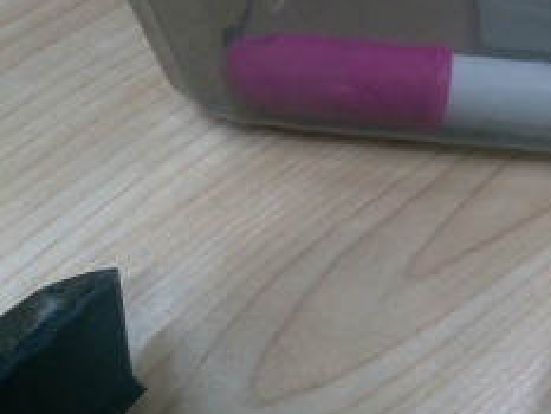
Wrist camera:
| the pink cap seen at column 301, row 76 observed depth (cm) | 10.5 |
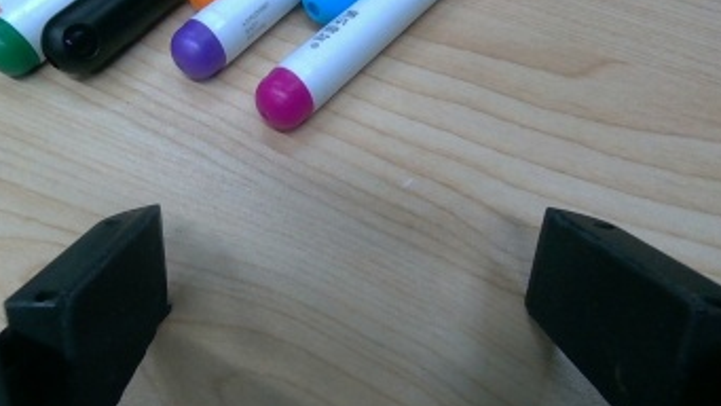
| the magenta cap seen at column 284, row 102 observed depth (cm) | 11.4 |
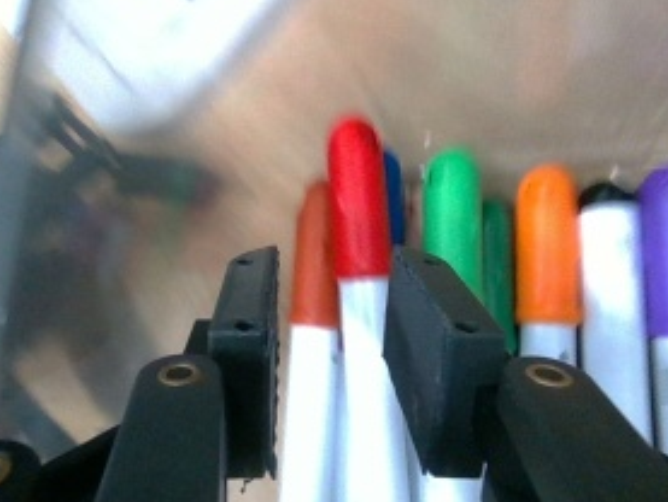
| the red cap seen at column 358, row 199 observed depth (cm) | 15.8 |
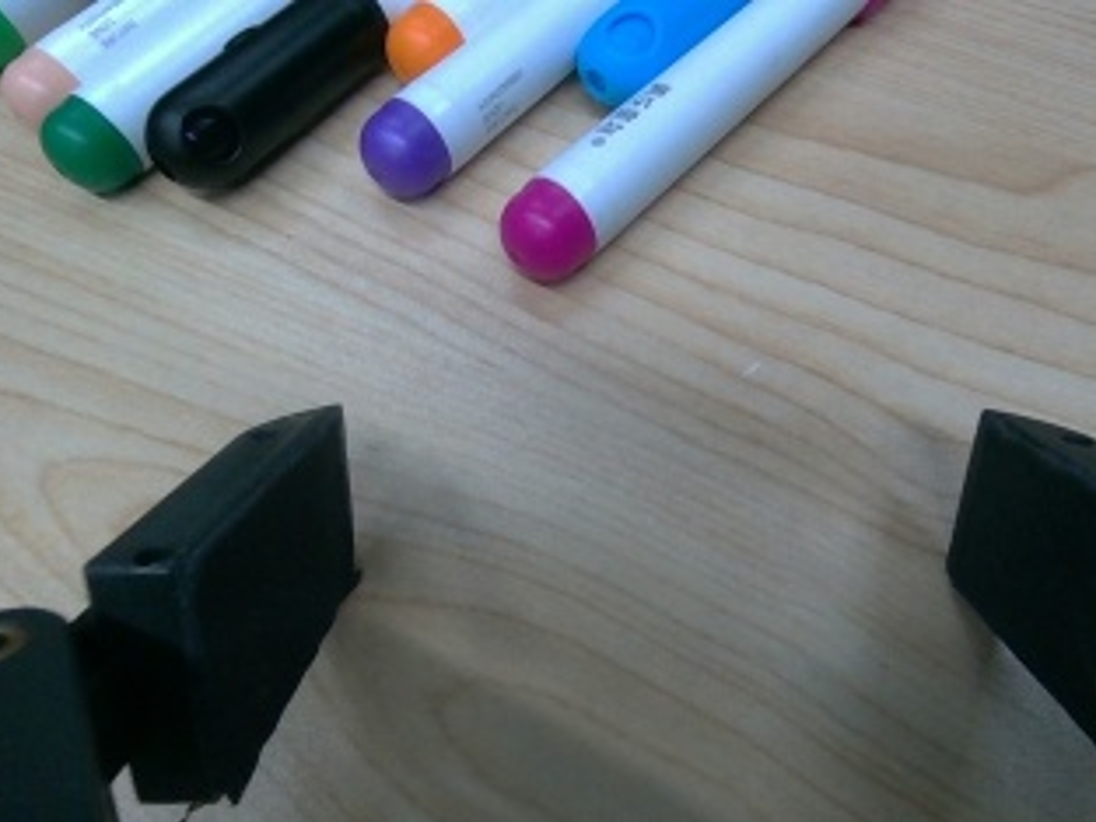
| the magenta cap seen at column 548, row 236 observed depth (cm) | 11.4 |
